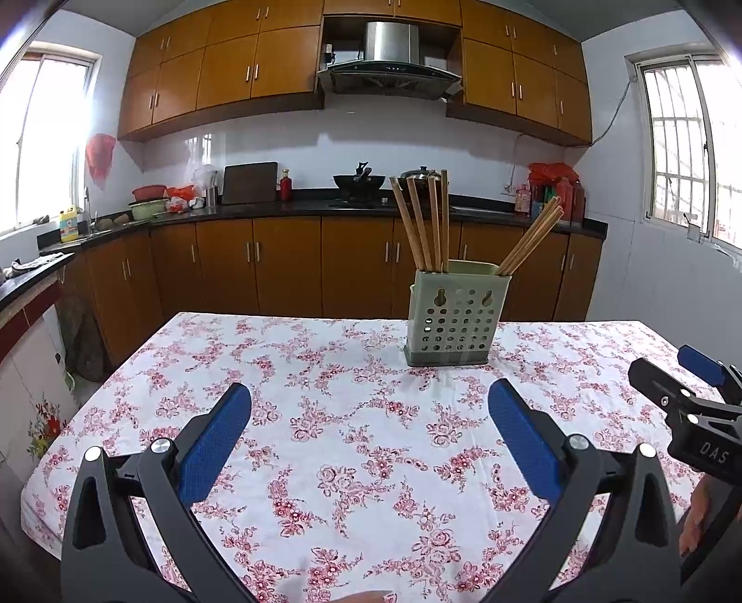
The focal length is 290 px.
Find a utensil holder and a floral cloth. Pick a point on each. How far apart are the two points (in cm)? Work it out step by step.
Utensil holder: at (457, 306), depth ~ 36.8 cm
Floral cloth: at (369, 471), depth ~ 23.4 cm
Offset in the image plane ~ 19.2 cm
Depth offset = 36.8 - 23.4 = 13.4 cm
Straight-line distance = sqrt(offset in the image plane**2 + depth offset**2) = sqrt(19.2**2 + 13.4**2) = 23.4 cm
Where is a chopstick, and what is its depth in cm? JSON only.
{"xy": [406, 218], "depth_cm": 30.6}
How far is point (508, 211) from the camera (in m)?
1.976
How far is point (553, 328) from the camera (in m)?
0.531
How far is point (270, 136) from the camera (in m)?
1.724
